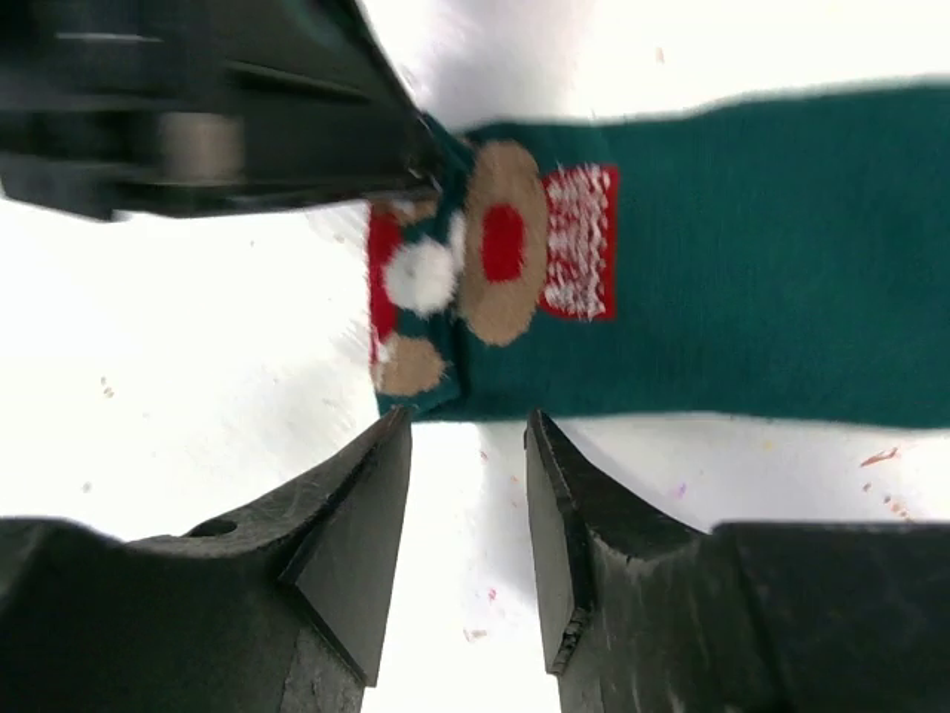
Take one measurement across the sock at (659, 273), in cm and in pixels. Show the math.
Real span ~ 8.1 cm
Opposite edges: (659, 121), (659, 410)
Apparent span = 410 - 121 = 289 px
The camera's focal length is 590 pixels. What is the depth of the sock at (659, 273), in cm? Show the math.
Distance = focal length * real span / apparent span = 590 * 8.1 / 289 = 16.5 cm
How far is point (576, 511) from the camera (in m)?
0.084
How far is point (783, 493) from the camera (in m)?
0.156
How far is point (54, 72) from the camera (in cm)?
7.5
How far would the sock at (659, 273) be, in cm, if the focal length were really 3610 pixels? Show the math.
Distance = focal length * real span / apparent span = 3610 * 8.1 / 289 = 101.2 cm
